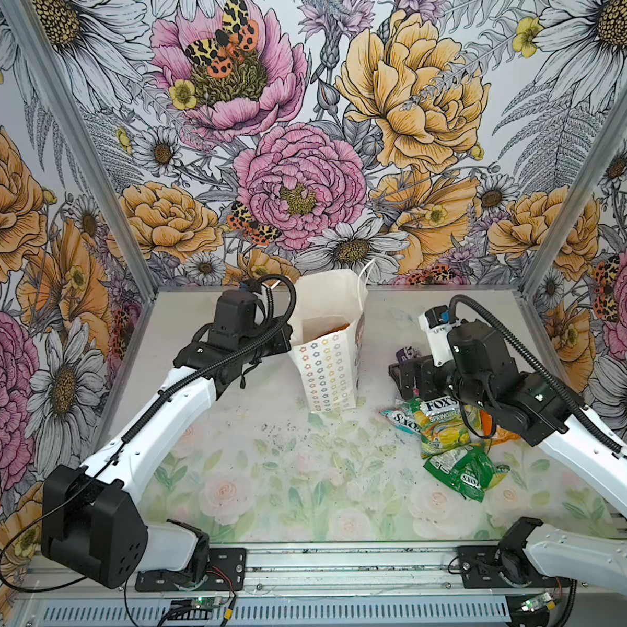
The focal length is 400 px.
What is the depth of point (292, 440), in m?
0.928
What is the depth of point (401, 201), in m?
1.046
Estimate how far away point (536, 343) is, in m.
1.137
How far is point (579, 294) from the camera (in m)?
1.041
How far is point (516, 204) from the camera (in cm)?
106.0
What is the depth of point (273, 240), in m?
1.142
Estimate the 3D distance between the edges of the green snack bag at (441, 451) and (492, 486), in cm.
11.6
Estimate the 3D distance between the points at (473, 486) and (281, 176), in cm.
83.2
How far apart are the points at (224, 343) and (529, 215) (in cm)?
91.9
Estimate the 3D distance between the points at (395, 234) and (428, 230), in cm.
9.2
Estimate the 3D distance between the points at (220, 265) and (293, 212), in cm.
30.1
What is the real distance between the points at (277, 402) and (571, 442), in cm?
67.4
